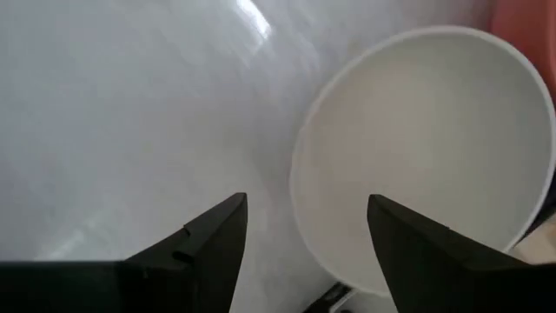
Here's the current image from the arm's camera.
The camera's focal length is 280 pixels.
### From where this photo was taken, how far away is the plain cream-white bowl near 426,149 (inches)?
7.8 in, roughly.

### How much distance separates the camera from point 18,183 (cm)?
Depth: 16.4 cm.

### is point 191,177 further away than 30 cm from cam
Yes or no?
No.

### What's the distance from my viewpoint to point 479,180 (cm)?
Roughly 20.2 cm from the viewpoint.

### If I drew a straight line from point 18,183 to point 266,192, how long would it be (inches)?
roughly 5.8 in

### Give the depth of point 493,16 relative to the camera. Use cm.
About 18.0 cm from the camera.

